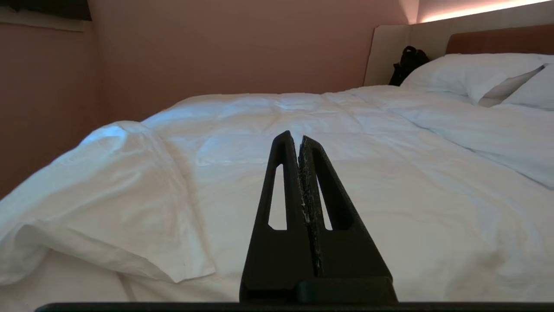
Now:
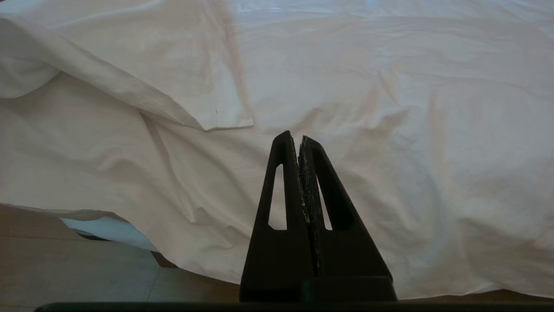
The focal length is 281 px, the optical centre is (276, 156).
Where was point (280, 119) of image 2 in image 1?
[236, 264]
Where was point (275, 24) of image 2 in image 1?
[227, 177]
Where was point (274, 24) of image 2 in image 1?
[227, 177]
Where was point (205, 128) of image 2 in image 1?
[175, 281]
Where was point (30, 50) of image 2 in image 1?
[38, 241]
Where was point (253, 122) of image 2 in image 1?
[215, 268]
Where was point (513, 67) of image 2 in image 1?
[400, 198]
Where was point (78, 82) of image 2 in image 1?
[67, 256]
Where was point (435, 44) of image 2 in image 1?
[347, 184]
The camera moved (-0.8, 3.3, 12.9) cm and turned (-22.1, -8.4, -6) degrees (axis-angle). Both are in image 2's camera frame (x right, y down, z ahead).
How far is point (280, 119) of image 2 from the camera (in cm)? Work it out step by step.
Match in image 1: (236, 264)
Lens distortion: small
With the camera's turn undone = (236, 264) rotated by (22.1, 8.4, 6) degrees = (274, 148)
Parallax in y = 148 - 119 = 29 px
Pixels from centre = 148 - 156 = -8 px
Depth = (focal length * move down - pixels from centre * move ahead) / parallax = (281 * 3.3 - (-8) * 12.9) / 29 = (927.3 - (-103.2)) / 29 = 1030.5 / 29 = 35.5 cm
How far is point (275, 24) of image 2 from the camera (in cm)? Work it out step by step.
Match in image 1: (227, 177)
Lens distortion: small
With the camera's turn undone = (227, 177) rotated by (22.1, 8.4, 6) degrees = (272, 63)
Parallax in y = 63 - 24 = 39 px
Pixels from centre = 63 - 156 = -93 px
Depth = (focal length * move down - pixels from centre * move ahead) / parallax = (281 * 3.3 - (-93) * 12.9) / 39 = (927.3 - (-1199.7)) / 39 = 2127 / 39 = 54.5 cm
